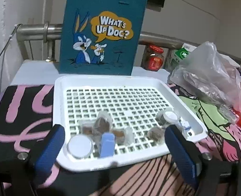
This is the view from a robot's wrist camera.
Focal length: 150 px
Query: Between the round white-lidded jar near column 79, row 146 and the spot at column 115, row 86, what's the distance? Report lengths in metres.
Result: 0.233 m.
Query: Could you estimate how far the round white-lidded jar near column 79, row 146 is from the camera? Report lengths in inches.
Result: 8.3 in.
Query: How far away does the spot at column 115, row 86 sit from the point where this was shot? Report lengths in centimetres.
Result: 41.3 cm.
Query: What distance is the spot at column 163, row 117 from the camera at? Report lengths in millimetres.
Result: 315 mm.
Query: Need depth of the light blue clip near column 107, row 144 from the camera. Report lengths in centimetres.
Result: 20.7 cm.
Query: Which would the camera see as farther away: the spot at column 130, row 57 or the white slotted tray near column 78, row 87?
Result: The spot at column 130, row 57.
